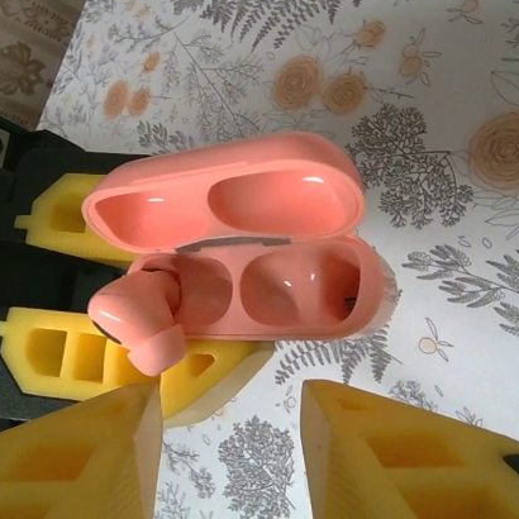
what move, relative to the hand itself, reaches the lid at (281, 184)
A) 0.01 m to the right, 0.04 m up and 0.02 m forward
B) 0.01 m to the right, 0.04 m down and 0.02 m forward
A) 0.01 m to the right, 0.04 m up and 0.02 m forward
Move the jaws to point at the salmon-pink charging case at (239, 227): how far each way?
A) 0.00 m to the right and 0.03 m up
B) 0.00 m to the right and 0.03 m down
A) 0.00 m to the right and 0.03 m up
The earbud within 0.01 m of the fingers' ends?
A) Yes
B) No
B) No
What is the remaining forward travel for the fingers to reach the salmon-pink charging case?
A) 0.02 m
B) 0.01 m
A) 0.02 m
